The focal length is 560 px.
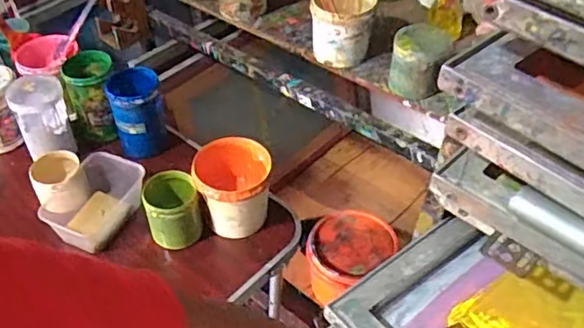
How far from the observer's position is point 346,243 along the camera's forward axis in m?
1.412

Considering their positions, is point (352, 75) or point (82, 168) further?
point (352, 75)

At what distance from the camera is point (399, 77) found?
1039 millimetres

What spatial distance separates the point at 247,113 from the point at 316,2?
48.4cm

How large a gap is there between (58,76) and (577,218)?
2.899ft

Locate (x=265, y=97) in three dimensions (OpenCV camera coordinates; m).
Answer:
(-0.071, -0.171, 1.445)

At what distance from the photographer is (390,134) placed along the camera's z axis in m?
1.031

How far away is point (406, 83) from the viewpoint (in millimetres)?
1042

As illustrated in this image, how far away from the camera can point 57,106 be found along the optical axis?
0.961 meters

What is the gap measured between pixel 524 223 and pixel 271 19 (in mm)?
846

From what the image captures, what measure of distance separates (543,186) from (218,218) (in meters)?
0.515

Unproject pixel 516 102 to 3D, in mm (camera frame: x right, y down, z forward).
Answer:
(175, -48, 465)

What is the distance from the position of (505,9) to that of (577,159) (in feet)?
0.406

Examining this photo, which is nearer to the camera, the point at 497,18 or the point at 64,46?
the point at 497,18

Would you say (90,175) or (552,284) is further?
(90,175)

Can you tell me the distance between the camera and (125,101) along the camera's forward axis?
37.90 inches

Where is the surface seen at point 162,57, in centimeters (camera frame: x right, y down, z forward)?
(-31.8, -26.1, 135.7)

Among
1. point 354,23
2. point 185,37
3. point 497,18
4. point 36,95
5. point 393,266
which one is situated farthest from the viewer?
point 185,37

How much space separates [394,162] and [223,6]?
0.826m

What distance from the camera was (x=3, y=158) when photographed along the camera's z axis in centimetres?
105.7

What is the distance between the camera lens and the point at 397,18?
1.311m

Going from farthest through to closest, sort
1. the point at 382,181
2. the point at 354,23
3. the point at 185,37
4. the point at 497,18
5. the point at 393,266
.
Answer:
the point at 382,181 → the point at 185,37 → the point at 354,23 → the point at 393,266 → the point at 497,18

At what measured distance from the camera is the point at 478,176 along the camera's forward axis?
0.605 m
